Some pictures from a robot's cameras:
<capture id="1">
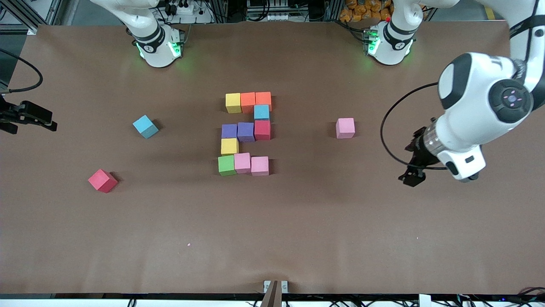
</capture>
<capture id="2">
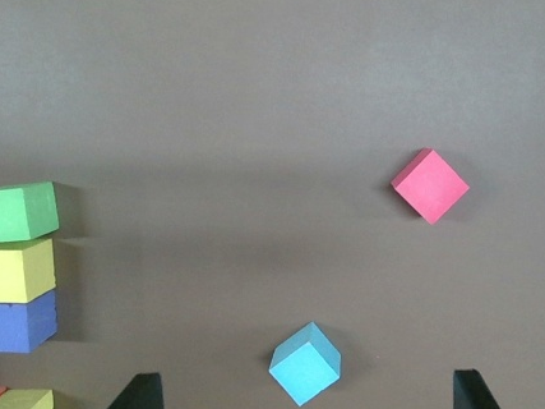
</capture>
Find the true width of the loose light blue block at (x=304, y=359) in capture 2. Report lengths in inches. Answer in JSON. {"value_in": 3.1}
